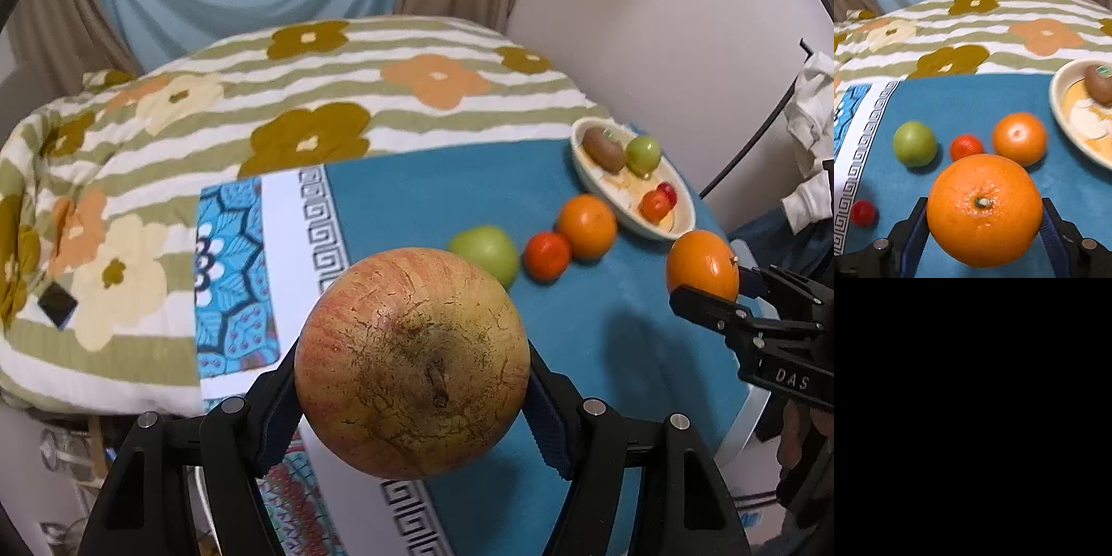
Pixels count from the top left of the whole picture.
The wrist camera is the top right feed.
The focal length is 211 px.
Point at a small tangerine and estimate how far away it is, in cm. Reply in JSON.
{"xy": [966, 146], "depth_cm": 21.6}
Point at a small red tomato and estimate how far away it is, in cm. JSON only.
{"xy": [864, 213], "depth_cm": 19.6}
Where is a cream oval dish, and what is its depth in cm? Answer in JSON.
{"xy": [1057, 100], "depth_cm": 24.1}
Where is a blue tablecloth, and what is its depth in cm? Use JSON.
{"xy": [1102, 206], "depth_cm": 19.6}
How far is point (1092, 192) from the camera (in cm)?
20.6
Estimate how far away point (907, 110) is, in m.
0.301
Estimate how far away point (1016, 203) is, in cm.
8.8
